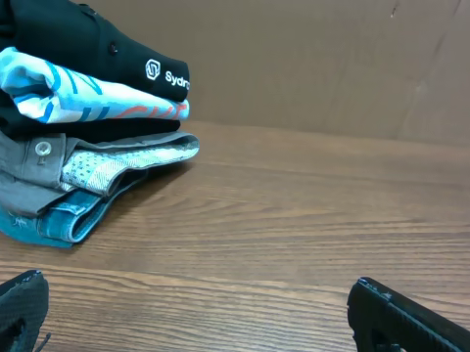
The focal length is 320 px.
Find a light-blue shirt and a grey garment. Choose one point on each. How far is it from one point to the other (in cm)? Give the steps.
Light-blue shirt: pixel (72, 88), depth ≈ 27.1 cm
Grey garment: pixel (14, 156), depth ≈ 29.3 cm
Offset in the image plane ≈ 8.6 cm
Depth offset = 29.3 - 27.1 = 2.2 cm
Distance = √(offset in the image plane² + depth offset²) = √(8.6² + 2.2²) = 8.9 cm
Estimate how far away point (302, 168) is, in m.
0.49
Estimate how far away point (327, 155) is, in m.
0.53
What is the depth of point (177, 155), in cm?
40.3
